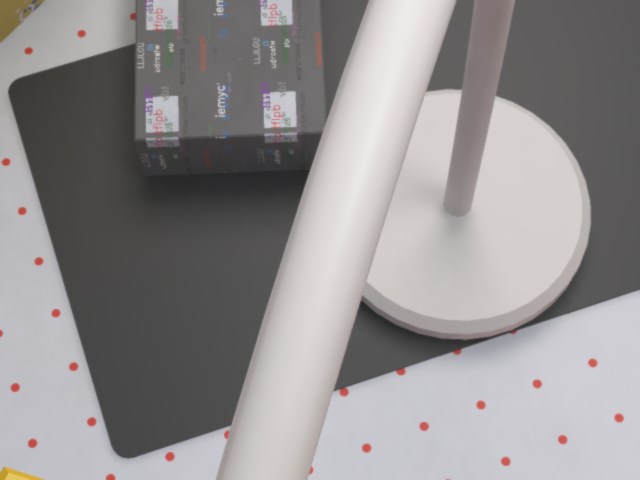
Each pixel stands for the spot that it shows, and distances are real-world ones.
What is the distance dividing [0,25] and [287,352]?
0.568m

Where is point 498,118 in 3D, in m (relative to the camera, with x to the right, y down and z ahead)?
(0.090, -0.061, 0.728)

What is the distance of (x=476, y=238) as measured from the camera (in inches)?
27.66

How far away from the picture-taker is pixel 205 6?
727 mm

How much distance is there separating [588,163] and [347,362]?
0.163 meters

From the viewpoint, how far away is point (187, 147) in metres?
0.707

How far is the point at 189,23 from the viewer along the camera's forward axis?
2.371ft

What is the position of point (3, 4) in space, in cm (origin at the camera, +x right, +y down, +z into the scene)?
(-16.4, -12.2, 74.7)

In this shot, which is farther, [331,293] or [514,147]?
[514,147]

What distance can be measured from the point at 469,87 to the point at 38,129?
0.872ft

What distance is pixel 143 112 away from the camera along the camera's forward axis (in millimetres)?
704

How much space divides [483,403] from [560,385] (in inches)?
1.51

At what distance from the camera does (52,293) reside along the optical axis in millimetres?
714

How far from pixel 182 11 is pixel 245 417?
519mm

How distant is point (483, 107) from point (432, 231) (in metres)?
0.123

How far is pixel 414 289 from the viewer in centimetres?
69.2

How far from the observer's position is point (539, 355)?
700 millimetres

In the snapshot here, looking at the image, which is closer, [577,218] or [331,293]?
[331,293]

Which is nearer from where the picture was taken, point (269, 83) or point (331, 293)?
point (331, 293)

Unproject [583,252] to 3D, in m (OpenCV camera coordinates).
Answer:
(0.128, 0.006, 0.704)

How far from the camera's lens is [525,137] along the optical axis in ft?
2.374
